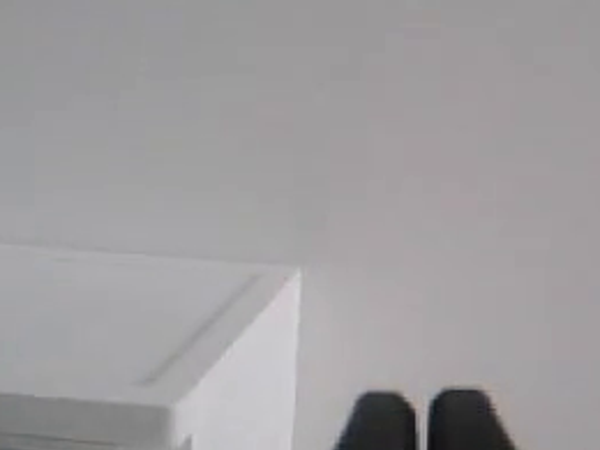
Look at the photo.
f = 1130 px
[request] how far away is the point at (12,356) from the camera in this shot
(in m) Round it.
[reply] In this image, the depth of the point at (12,356) is roughly 0.54m.
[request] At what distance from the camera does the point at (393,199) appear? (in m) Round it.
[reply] Relative to the camera, the point at (393,199) sits at a depth of 0.69m.
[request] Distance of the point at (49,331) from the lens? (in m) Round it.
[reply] From where the picture was taken, the point at (49,331) is about 0.58m away.
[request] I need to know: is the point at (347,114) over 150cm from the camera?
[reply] No.
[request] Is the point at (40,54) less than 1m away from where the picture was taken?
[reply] Yes.
